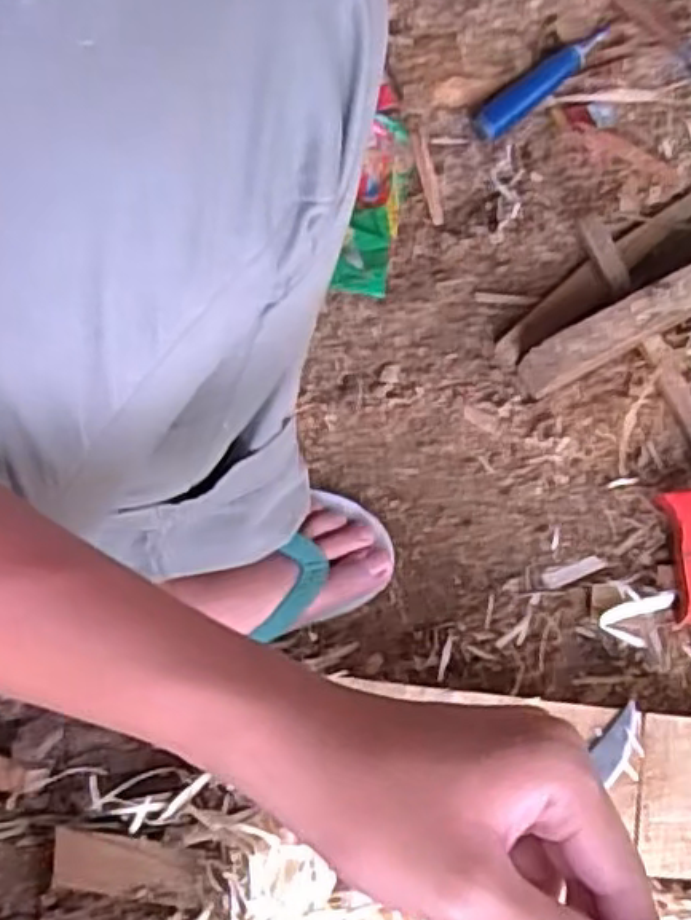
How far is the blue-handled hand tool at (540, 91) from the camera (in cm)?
75.8
